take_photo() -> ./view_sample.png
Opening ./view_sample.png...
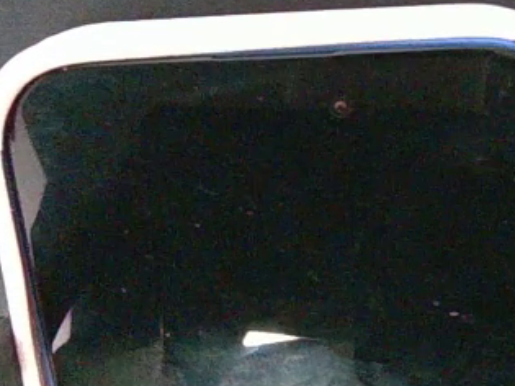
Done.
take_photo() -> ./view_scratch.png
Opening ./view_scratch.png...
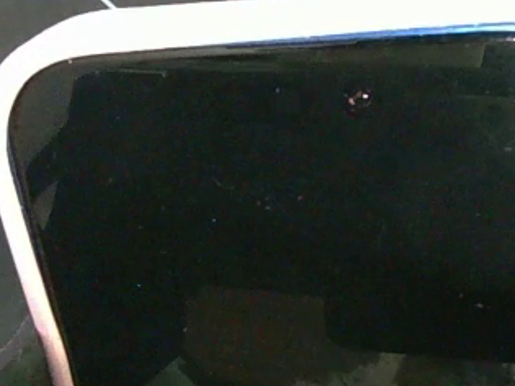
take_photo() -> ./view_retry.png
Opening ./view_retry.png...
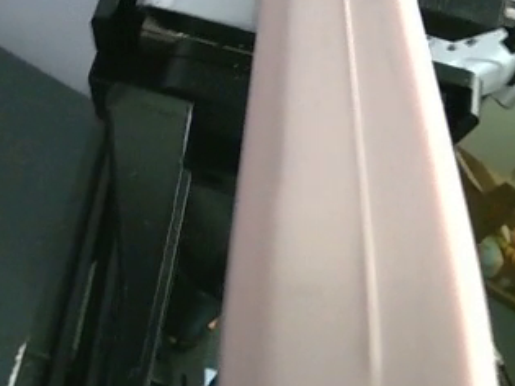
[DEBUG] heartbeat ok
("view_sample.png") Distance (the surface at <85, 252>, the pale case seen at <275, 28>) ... 1.6 in
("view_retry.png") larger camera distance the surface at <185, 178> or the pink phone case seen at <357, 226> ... the surface at <185, 178>
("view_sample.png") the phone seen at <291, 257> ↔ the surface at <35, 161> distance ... 1.5 in
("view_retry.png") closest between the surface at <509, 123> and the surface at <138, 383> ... the surface at <138, 383>
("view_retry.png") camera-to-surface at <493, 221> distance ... 124.3 in
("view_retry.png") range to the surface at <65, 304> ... 18.4 in
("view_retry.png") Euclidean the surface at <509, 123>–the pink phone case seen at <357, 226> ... 119.2 in
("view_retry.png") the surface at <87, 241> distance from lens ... 20.5 in
